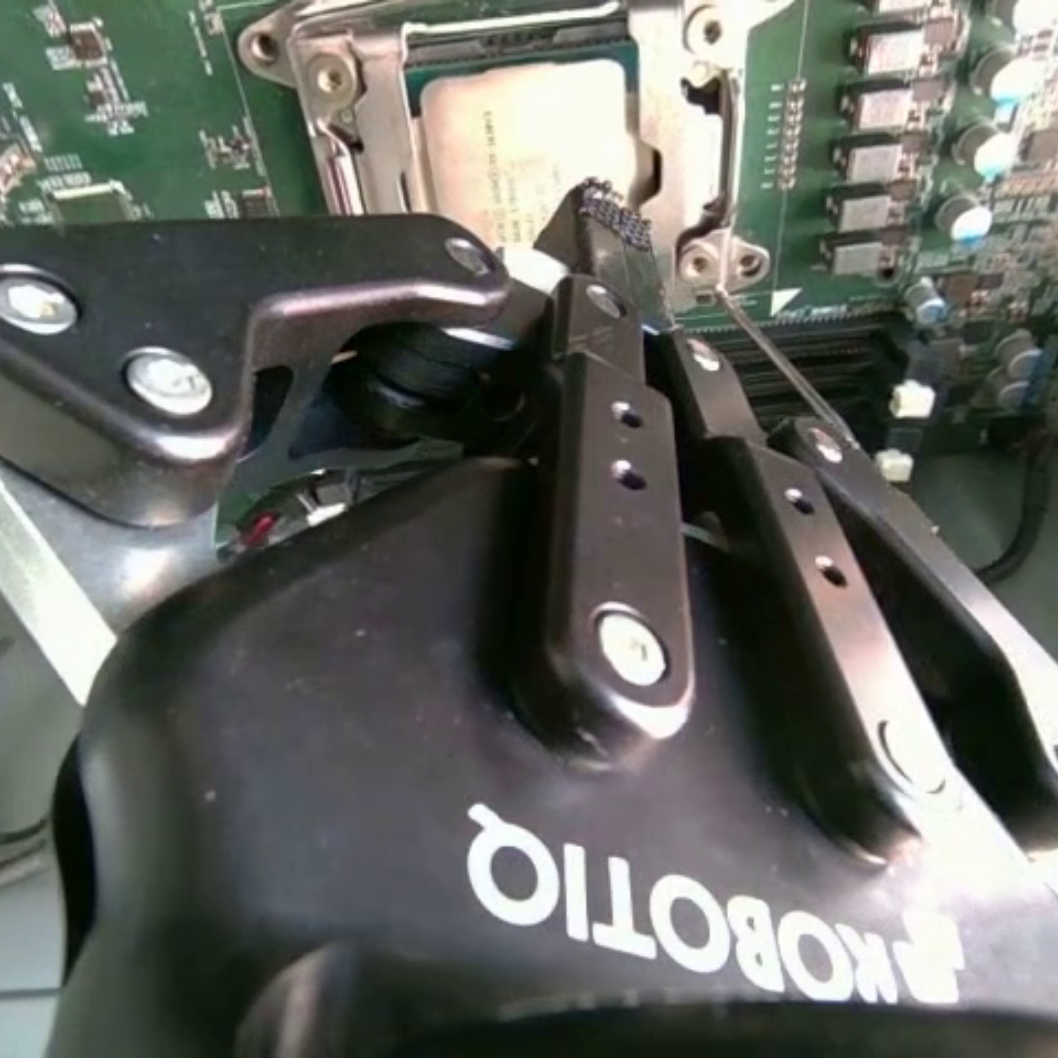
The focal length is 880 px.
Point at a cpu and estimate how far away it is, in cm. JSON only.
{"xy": [503, 131], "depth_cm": 16.5}
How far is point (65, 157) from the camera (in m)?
0.175
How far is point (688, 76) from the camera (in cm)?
16.4
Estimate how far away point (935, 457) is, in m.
0.237
